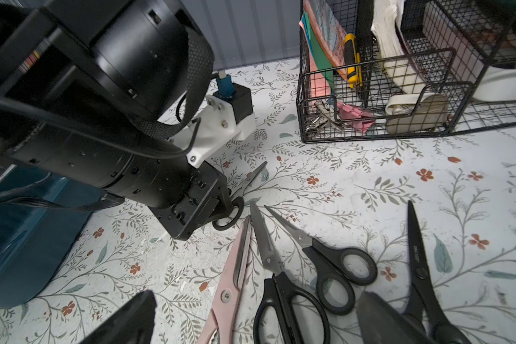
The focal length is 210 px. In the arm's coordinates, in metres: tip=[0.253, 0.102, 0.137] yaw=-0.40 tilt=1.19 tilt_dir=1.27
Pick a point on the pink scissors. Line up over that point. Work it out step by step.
Pink scissors: at (222, 314)
Going straight down, the gripper lands at: (294, 341)
Gap right in the image ≈ -0.070 m
Gap up in the image ≈ 0.022 m
Image right, in the arm's axes = (cos(yaw), sin(yaw)) = (cos(-0.40), sin(-0.40)) = (0.921, -0.389)
Image up, in the arm's axes = (-sin(yaw), cos(yaw)) = (0.389, 0.921)
Move = gap right × image right + gap up × image up = -0.070 × (0.921, -0.389) + 0.022 × (0.389, 0.921) = (-0.056, 0.047) m
New position = tip + move = (0.253, 0.102) + (-0.056, 0.047) = (0.197, 0.149) m
Distance to move = √((-0.056)² + 0.047²) = 0.073 m
Lined up to begin with (within 0.02 m)? 0.073 ≥ 0.02, so no
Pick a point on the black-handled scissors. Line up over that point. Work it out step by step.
Black-handled scissors: at (281, 290)
Going straight down, the gripper lands at: (294, 341)
Gap right in the image ≈ -0.008 m
Gap up in the image ≈ 0.039 m
Image right, in the arm's axes = (cos(yaw), sin(yaw)) = (cos(-0.40), sin(-0.40)) = (0.921, -0.389)
Image up, in the arm's axes = (-sin(yaw), cos(yaw)) = (0.389, 0.921)
Move = gap right × image right + gap up × image up = -0.008 × (0.921, -0.389) + 0.039 × (0.389, 0.921) = (0.008, 0.039) m
New position = tip + move = (0.253, 0.102) + (0.008, 0.039) = (0.261, 0.141) m
Distance to move = √(0.008² + 0.039²) = 0.040 m
Lined up to begin with (within 0.02 m)? 0.040 ≥ 0.02, so no
